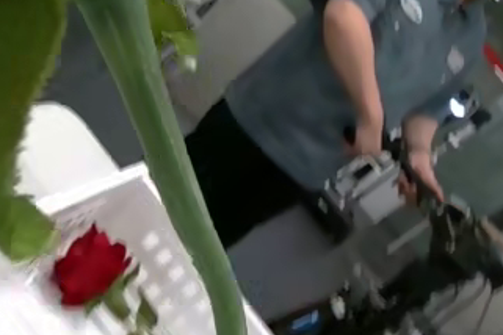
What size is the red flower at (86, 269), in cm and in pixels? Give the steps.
Physical size ≈ 7.4 cm
Opposite edges: (61, 295), (113, 243)
Size in pixels = √((113 - 61)² + (295 - 243)²) = 74 px
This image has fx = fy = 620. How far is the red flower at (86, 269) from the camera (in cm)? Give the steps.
Distance from the camera = focal length × physical size / size in pixels = 620 × 7.4 / 74 = 62.0 cm
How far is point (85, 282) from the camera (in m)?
0.626
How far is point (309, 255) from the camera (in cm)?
382.0
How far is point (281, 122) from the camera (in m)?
1.361
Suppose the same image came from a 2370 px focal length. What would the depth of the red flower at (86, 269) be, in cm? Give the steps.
Distance from the camera = focal length × physical size / size in pixels = 2370 × 7.4 / 74 = 237.0 cm
